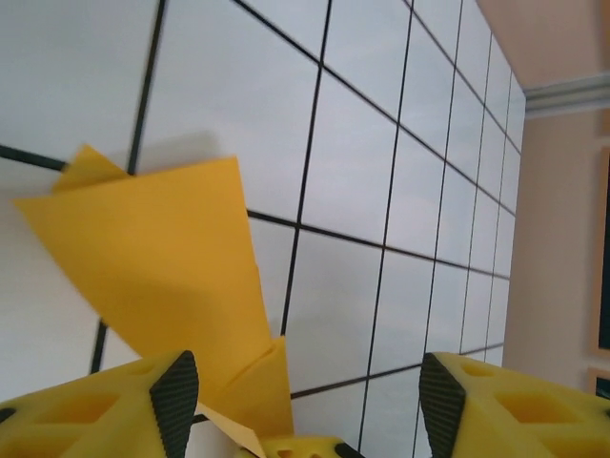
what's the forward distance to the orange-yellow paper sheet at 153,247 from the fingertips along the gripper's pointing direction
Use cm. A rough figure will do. 6 centimetres.
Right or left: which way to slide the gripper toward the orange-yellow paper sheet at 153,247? Left.
